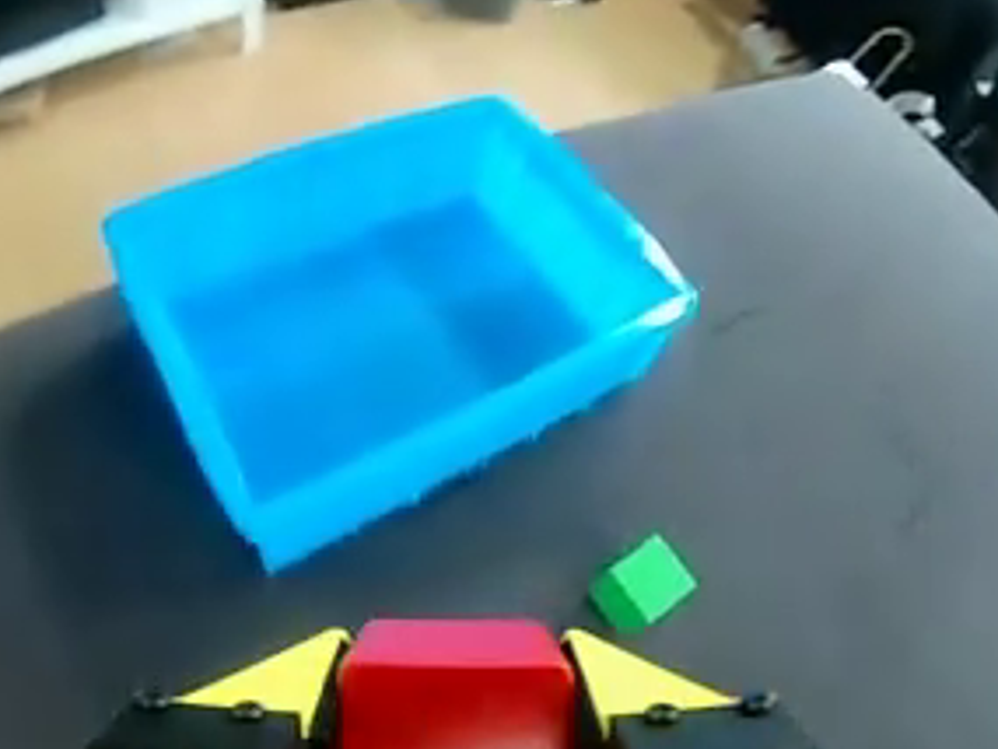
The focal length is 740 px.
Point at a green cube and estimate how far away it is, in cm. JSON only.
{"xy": [639, 579], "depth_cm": 29.0}
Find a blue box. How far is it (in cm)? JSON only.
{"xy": [390, 302], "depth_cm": 38.5}
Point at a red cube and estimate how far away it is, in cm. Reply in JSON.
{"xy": [456, 740], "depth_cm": 9.1}
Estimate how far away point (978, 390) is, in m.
0.43
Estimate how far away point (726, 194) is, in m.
0.50
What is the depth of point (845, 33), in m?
1.49
